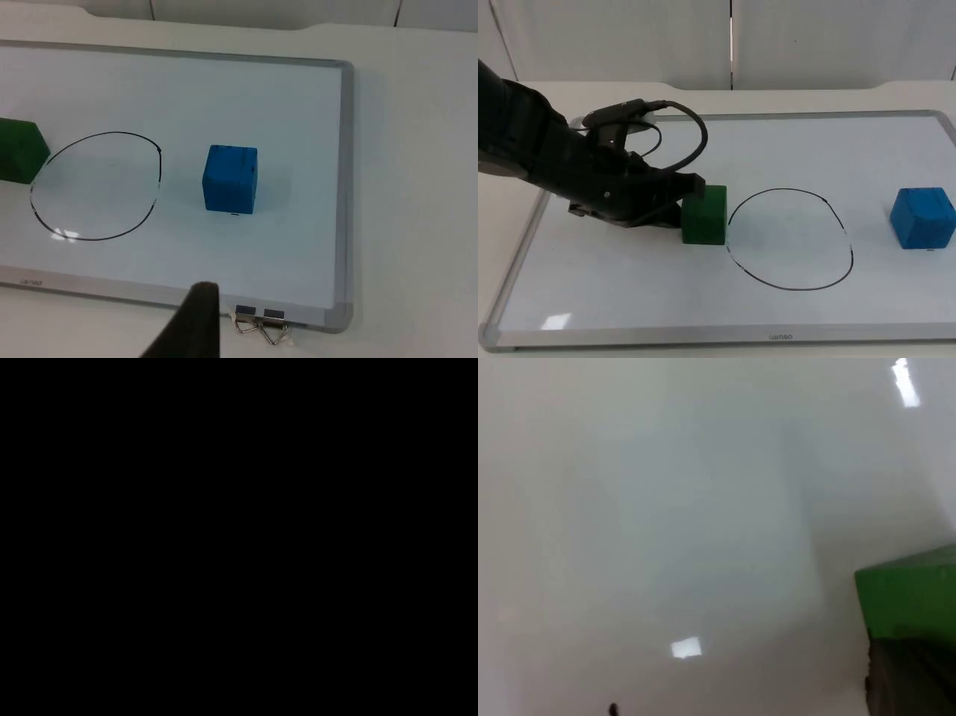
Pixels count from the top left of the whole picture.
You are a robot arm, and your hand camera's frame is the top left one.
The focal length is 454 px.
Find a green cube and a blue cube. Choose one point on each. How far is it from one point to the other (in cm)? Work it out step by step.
Green cube: at (20, 151), depth: about 48.9 cm
Blue cube: at (230, 180), depth: about 43.5 cm
Offset in the image plane: about 22.6 cm
Depth offset = 48.9 - 43.5 = 5.4 cm
Distance = sqrt(offset in the image plane^2 + depth offset^2) = sqrt(22.6^2 + 5.4^2) = 23.2 cm
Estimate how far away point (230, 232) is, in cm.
45.6
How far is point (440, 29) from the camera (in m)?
0.71
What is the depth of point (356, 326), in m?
0.39
